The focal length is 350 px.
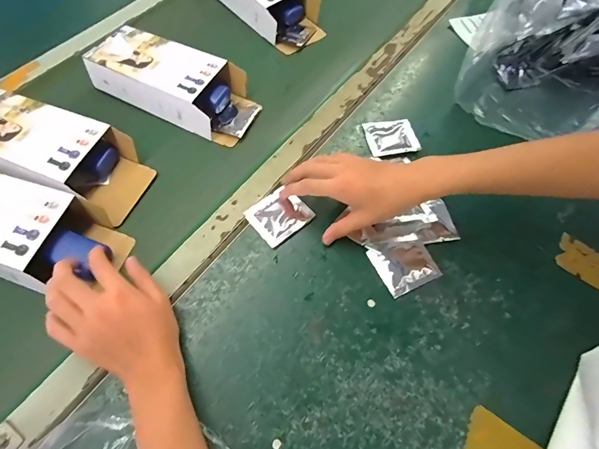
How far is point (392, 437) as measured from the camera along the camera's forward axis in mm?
339

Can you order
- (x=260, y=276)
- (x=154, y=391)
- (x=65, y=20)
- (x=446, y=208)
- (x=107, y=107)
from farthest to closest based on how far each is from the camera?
(x=65, y=20)
(x=107, y=107)
(x=446, y=208)
(x=260, y=276)
(x=154, y=391)

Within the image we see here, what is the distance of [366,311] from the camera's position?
0.394 metres

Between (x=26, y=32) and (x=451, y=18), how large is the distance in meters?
1.698

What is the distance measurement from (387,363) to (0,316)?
487mm

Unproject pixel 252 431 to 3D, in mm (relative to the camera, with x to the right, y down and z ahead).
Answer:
(-46, 199, 332)

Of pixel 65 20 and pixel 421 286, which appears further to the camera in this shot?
pixel 65 20

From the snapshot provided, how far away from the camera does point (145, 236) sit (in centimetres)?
63.9

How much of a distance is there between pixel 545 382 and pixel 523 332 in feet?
0.166

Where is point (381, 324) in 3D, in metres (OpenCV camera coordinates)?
(0.089, 0.110, 0.389)

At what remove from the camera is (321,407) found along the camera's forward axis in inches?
13.63

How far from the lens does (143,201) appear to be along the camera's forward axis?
0.638 meters

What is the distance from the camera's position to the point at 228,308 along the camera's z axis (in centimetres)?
38.4

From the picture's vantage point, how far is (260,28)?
1.983 ft

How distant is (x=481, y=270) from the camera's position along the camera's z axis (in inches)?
16.79

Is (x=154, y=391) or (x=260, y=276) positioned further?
(x=260, y=276)

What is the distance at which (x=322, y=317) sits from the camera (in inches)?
15.23

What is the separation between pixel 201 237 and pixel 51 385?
0.697 feet

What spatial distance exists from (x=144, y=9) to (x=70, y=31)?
1.223 metres

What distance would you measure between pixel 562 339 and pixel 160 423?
0.419 metres

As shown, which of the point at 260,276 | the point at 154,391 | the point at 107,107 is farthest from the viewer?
the point at 107,107

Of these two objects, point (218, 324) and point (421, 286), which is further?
point (421, 286)

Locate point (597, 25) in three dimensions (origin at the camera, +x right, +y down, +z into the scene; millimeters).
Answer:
(420, -281, 511)
